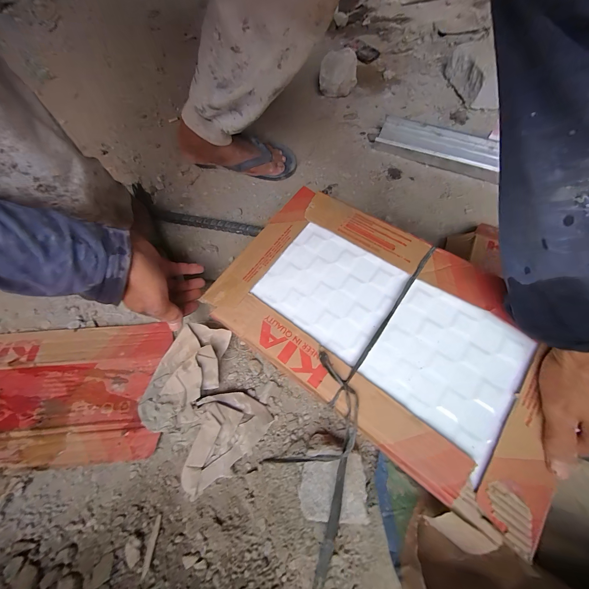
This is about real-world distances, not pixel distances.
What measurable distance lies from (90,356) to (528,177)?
0.59m

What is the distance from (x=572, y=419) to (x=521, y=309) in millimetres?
116

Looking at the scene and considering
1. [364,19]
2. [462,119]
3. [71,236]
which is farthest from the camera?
[364,19]

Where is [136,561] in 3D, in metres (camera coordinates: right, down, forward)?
(-0.193, 0.326, 0.331)

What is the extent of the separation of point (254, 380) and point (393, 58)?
109.9cm

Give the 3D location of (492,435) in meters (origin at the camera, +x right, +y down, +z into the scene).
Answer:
(0.215, 0.153, 0.293)

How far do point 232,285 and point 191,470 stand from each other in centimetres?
24.8

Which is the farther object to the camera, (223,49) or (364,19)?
(364,19)

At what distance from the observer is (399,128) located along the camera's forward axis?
66.6 cm

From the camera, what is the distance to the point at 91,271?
0.28m

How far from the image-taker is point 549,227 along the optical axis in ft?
0.71

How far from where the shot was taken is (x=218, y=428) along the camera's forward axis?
0.37 m

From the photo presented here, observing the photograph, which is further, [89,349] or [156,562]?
[89,349]

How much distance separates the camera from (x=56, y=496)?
1.194 feet

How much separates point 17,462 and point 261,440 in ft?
1.09

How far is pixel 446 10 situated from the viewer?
1059 mm

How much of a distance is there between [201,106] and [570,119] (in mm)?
491

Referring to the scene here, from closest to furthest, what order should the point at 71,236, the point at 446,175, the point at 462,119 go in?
the point at 71,236, the point at 446,175, the point at 462,119

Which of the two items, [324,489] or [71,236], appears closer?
[71,236]

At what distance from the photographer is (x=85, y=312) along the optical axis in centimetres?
48.3

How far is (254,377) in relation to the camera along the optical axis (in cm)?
43.2

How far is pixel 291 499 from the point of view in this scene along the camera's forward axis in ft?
1.20

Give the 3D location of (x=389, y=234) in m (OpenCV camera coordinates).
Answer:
(0.138, -0.088, 0.395)
